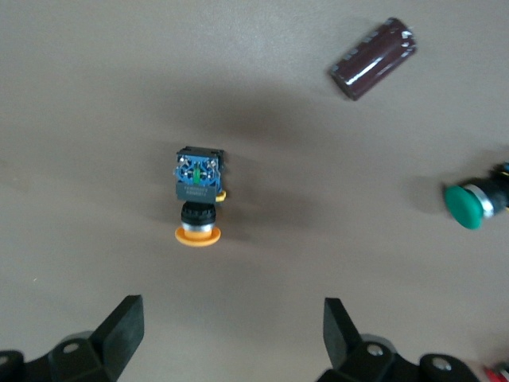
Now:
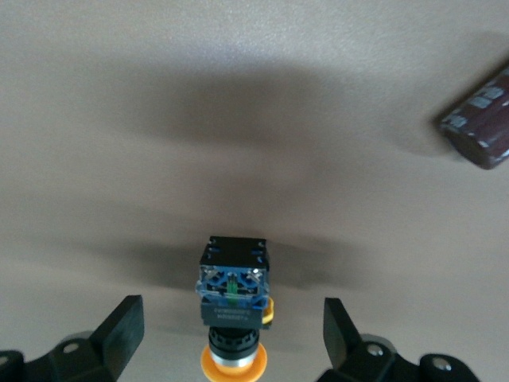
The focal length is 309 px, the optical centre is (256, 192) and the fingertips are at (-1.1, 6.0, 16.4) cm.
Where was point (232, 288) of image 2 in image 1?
[196, 173]
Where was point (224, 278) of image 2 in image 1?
[192, 165]
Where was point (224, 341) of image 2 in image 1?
[190, 212]
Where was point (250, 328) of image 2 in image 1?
[207, 203]
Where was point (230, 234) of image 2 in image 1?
[199, 145]
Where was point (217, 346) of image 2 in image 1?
[186, 217]
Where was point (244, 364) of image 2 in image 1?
[204, 230]
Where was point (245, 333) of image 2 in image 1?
[205, 208]
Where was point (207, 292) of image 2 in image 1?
[181, 174]
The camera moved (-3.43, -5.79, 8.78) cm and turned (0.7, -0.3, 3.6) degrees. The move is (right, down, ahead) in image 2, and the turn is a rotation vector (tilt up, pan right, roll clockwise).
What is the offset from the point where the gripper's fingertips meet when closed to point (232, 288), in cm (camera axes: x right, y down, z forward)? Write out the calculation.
In image 1: (196, 173)
Lens distortion: small
With the camera's turn undone = (196, 173) rotated by (-0.7, 0.3, -3.6) degrees = (197, 181)
Parallax in y = 181 - 288 = -107 px
Pixels from centre = 181 - 192 = -11 px
Depth = (focal length * move down - pixels from centre * move ahead) / parallax = (309 * (-5.79) - (-11) * 8.78) / (-107) = (-1789.11 - (-96.58)) / (-107) = -1692.53 / (-107) = 15.8 cm
Right of the camera = (x - centre x) * depth / focal length = (232 - 256) * 15.8 / 309 = -1.2 cm
Down from the camera = (y - centre y) * depth / focal length = (288 - 192) * 15.8 / 309 = 4.9 cm
Offset = (right, down, depth) - fingertips = (-1.2, 4.9, 15.8) - (-1.1, 6.0, 16.4) = (-0.1, -1.1, -0.6) cm
Between the fingers? maybe
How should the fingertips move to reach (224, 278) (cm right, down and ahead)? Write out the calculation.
In image 1: (192, 165)
Lens distortion: small
With the camera's turn undone = (192, 165) rotated by (-0.7, 0.3, -3.6) degrees = (192, 173)
Parallax in y = 173 - 278 = -105 px
Pixels from centre = 173 - 192 = -19 px
Depth = (focal length * move down - pixels from centre * move ahead) / parallax = (309 * (-5.79) - (-19) * 8.78) / (-105) = (-1789.11 - (-166.82)) / (-105) = -1622.29 / (-105) = 15.5 cm
Right of the camera = (x - centre x) * depth / focal length = (224 - 256) * 15.5 / 309 = -1.6 cm
Down from the camera = (y - centre y) * depth / focal length = (278 - 192) * 15.5 / 309 = 4.3 cm
Offset = (right, down, depth) - fingertips = (-1.6, 4.3, 15.5) - (-1.1, 6.0, 16.4) = (-0.5, -1.7, -0.9) cm
Between the fingers? maybe
